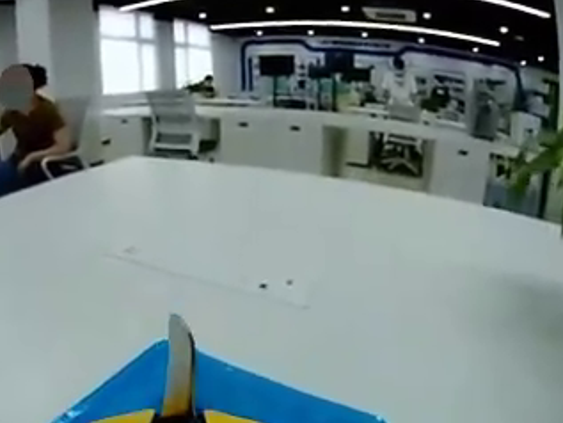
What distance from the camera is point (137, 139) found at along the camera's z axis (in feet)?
9.67

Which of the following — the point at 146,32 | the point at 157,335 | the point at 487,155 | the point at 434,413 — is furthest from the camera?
the point at 146,32

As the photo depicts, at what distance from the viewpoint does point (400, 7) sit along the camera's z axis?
13.556 feet

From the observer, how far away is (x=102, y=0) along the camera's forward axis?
407.0 cm

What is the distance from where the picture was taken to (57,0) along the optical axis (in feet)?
10.12

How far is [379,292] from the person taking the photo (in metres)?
0.44

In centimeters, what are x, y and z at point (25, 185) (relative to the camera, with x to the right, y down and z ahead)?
(-137.7, -15.8, 170.3)

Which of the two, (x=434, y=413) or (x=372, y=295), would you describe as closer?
(x=434, y=413)

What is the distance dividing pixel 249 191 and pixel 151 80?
5.03 metres

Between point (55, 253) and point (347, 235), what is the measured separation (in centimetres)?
44.6

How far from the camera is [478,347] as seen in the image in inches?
13.46

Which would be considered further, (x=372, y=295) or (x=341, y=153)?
(x=341, y=153)

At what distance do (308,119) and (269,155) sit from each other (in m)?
0.38

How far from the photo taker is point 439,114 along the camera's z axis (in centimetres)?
429.7

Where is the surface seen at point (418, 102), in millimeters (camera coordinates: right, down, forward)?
(1730, -1299, 4258)

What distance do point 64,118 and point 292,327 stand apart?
2038 mm

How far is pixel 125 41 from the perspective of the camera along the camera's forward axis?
458.4 cm

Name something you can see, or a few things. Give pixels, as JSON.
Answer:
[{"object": "tweezers", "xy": [180, 379]}]
